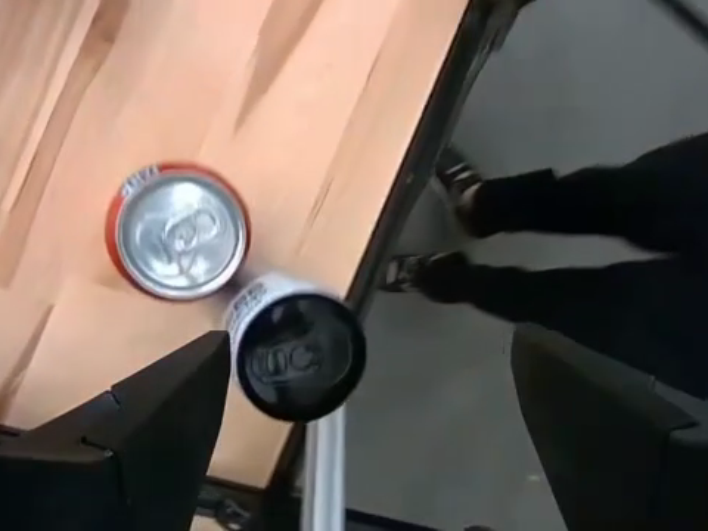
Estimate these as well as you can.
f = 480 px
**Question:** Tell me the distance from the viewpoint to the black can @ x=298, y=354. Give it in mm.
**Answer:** Approximately 194 mm.

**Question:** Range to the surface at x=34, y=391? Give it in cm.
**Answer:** Approximately 28.8 cm.

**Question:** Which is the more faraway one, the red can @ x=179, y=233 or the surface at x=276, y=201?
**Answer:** The surface at x=276, y=201.

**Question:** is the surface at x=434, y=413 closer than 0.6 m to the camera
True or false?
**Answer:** False.

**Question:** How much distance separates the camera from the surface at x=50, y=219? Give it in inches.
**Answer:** Approximately 11.1 in.

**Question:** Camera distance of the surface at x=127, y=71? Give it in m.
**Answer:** Approximately 0.290 m.

